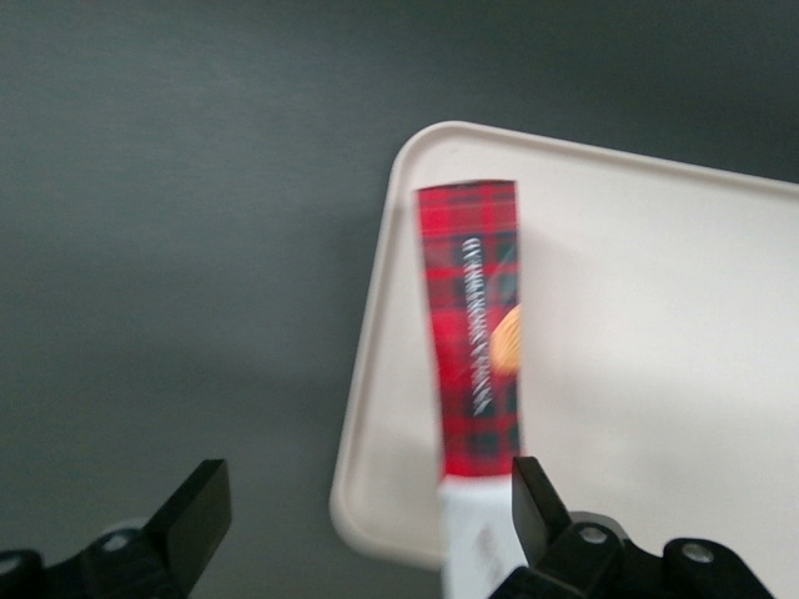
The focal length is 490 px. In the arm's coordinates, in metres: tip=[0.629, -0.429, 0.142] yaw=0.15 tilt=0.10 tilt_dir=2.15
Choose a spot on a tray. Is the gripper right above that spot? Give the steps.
Tray: pixel (651, 350)
Going straight down, the gripper lands at: (390, 373)
Offset right in the image ≈ 0.156 m
Offset up in the image ≈ 0.015 m
Image right, in the arm's axes = (cos(yaw), sin(yaw)) = (cos(0.15), sin(0.15)) = (0.989, 0.149)
Image up, in the arm's axes = (-sin(yaw), cos(yaw)) = (-0.149, 0.989)
Move = offset right × image right + offset up × image up = 0.156 × (0.989, 0.149) + 0.015 × (-0.149, 0.989) = (0.152, 0.038) m
New position = tip + move = (0.629, -0.429) + (0.152, 0.038) = (0.781, -0.391) m
Distance to move = √(0.152² + 0.038²) = 0.157 m
Lined up (within 0.02 m)? 0.157 ≥ 0.02, so no
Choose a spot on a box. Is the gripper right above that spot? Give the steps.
Box: pixel (473, 323)
Going straight down, the gripper lands at: (390, 373)
Offset right in the image ≈ 0.040 m
Offset up in the image ≈ 0.042 m
Image right, in the arm's axes = (cos(yaw), sin(yaw)) = (cos(0.15), sin(0.15)) = (0.989, 0.149)
Image up, in the arm's axes = (-sin(yaw), cos(yaw)) = (-0.149, 0.989)
Move = offset right × image right + offset up × image up = 0.040 × (0.989, 0.149) + 0.042 × (-0.149, 0.989) = (0.033, 0.047) m
New position = tip + move = (0.629, -0.429) + (0.033, 0.047) = (0.662, -0.382) m
Distance to move = √(0.033² + 0.047²) = 0.057 m
Lined up (within 0.02 m)? 0.057 ≥ 0.02, so no
